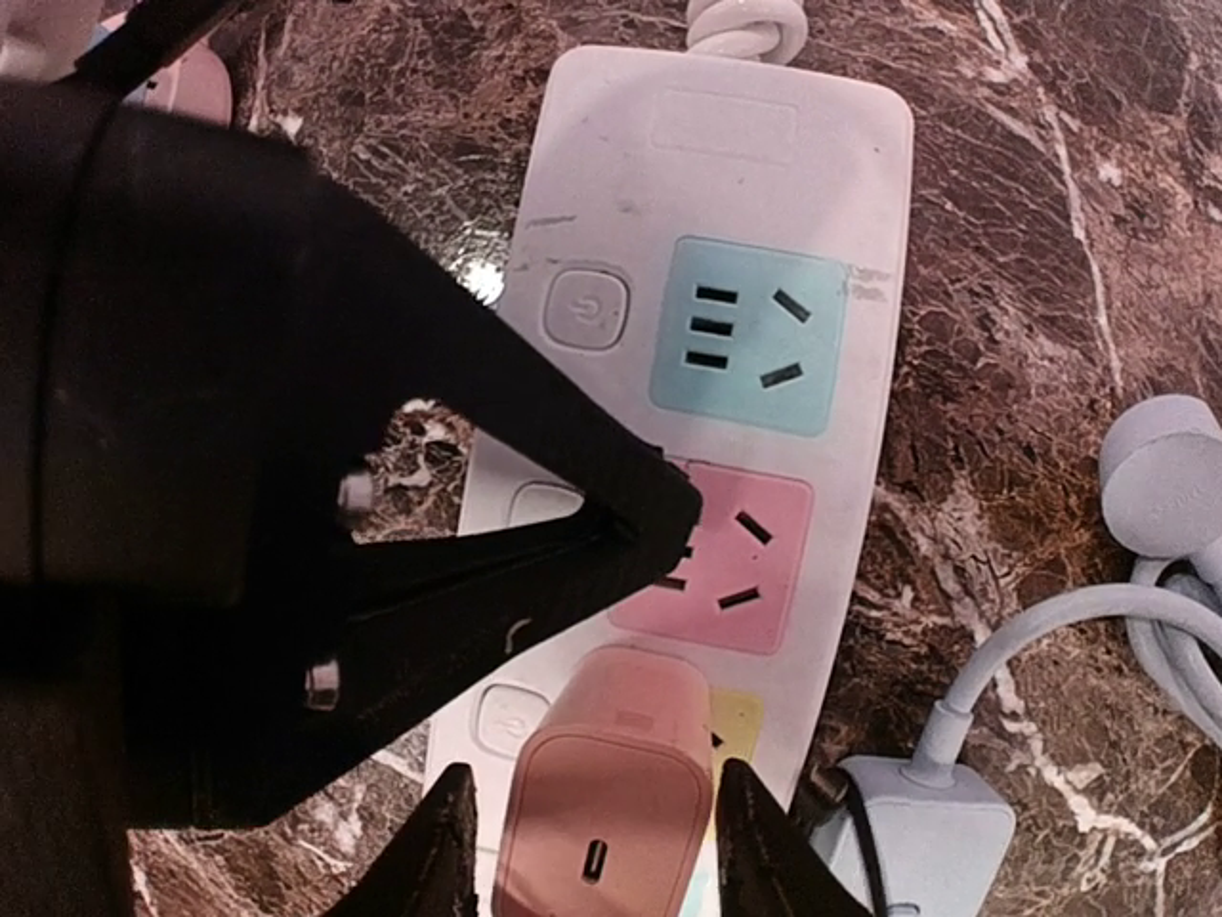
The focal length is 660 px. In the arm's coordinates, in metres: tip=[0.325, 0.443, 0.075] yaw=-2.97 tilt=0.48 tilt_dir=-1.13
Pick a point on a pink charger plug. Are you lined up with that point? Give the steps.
Pink charger plug: pixel (608, 812)
Going straight down, the gripper lands at: (596, 791)
Error right in the image ≈ 0.004 m
Error up in the image ≈ 0.004 m
Image right, in the arm's axes = (cos(yaw), sin(yaw)) = (cos(-2.97), sin(-2.97)) = (-0.985, -0.171)
Image up, in the arm's axes = (-sin(yaw), cos(yaw)) = (0.171, -0.985)
Move = error right × image right + error up × image up = 0.004 × (-0.985, -0.171) + 0.004 × (0.171, -0.985) = (-0.003, -0.005) m
New position = tip + move = (0.325, 0.443) + (-0.003, -0.005) = (0.322, 0.438) m
Distance to move = √((-0.003)² + (-0.005)²) = 0.006 m
Lined up (within 0.02 m)? 0.006 < 0.02, so yes
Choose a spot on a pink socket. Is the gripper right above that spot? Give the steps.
Pink socket: pixel (736, 554)
Going straight down, the gripper lands at: (596, 791)
Error right in the image ≈ 0.022 m
Error up in the image ≈ 0.035 m
Image right, in the arm's axes = (cos(yaw), sin(yaw)) = (cos(-2.97), sin(-2.97)) = (-0.985, -0.171)
Image up, in the arm's axes = (-sin(yaw), cos(yaw)) = (0.171, -0.985)
Move = error right × image right + error up × image up = 0.022 × (-0.985, -0.171) + 0.035 × (0.171, -0.985) = (-0.016, -0.038) m
New position = tip + move = (0.325, 0.443) + (-0.016, -0.038) = (0.309, 0.405) m
Distance to move = √((-0.016)² + (-0.038)²) = 0.041 m
Lined up (within 0.02 m)? 0.041 ≥ 0.02, so no
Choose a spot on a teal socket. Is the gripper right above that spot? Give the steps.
Teal socket: pixel (749, 333)
Going straight down, the gripper lands at: (596, 791)
Error right in the image ≈ 0.025 m
Error up in the image ≈ 0.076 m
Image right, in the arm's axes = (cos(yaw), sin(yaw)) = (cos(-2.97), sin(-2.97)) = (-0.985, -0.171)
Image up, in the arm's axes = (-sin(yaw), cos(yaw)) = (0.171, -0.985)
Move = error right × image right + error up × image up = 0.025 × (-0.985, -0.171) + 0.076 × (0.171, -0.985) = (-0.012, -0.079) m
New position = tip + move = (0.325, 0.443) + (-0.012, -0.079) = (0.313, 0.364) m
Distance to move = √((-0.012)² + (-0.079)²) = 0.080 m
Lined up (within 0.02 m)? 0.080 ≥ 0.02, so no
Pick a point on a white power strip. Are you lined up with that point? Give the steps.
White power strip: pixel (764, 172)
Going straight down, the gripper lands at: (596, 791)
Error right in the image ≈ 0.030 m
Error up in the image ≈ 0.108 m
Image right, in the arm's axes = (cos(yaw), sin(yaw)) = (cos(-2.97), sin(-2.97)) = (-0.985, -0.171)
Image up, in the arm's axes = (-sin(yaw), cos(yaw)) = (0.171, -0.985)
Move = error right × image right + error up × image up = 0.030 × (-0.985, -0.171) + 0.108 × (0.171, -0.985) = (-0.011, -0.112) m
New position = tip + move = (0.325, 0.443) + (-0.011, -0.112) = (0.314, 0.331) m
Distance to move = √((-0.011)² + (-0.112)²) = 0.113 m
Lined up (within 0.02 m)? 0.113 ≥ 0.02, so no
